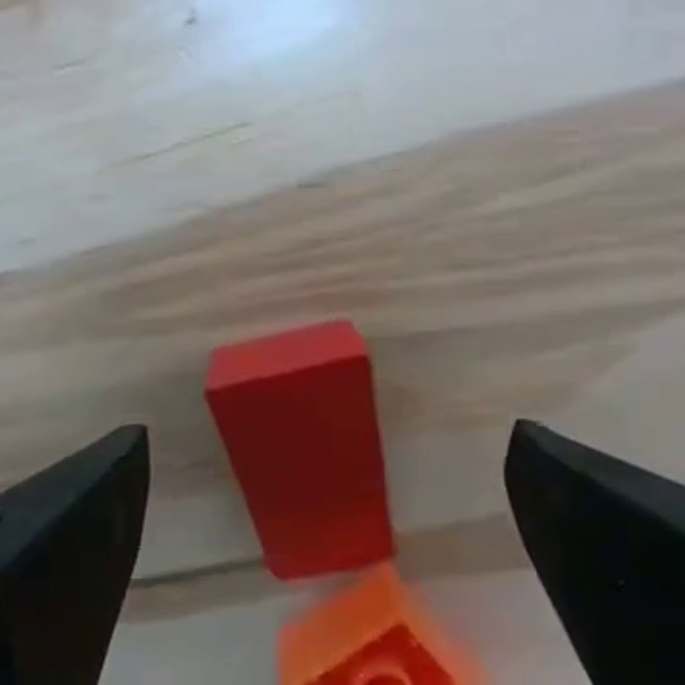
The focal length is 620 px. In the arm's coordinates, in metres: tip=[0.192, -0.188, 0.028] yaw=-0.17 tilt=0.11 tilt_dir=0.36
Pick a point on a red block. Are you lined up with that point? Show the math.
Red block: at (301, 467)
Spot straight below the gripper: (312, 422)
Offset right in the image ~ -0.001 m
Offset up in the image ~ -0.010 m
Image right, in the arm's axes = (cos(yaw), sin(yaw)) = (cos(-0.17), sin(-0.17)) = (0.986, -0.169)
Image up, in the arm's axes = (-sin(yaw), cos(yaw)) = (0.169, 0.986)
Move = offset right * image right + offset up * image up = -0.001 * (0.986, -0.169) + (-0.010) * (0.169, 0.986) = (-0.003, -0.010) m
New position = tip + move = (0.192, -0.188) + (-0.003, -0.010) = (0.189, -0.198) m
Length of the move = sqrt((-0.003)**2 + (-0.010)**2) = 0.010 m
Lined up (within 0.02 m)? 0.010 < 0.02, so yes
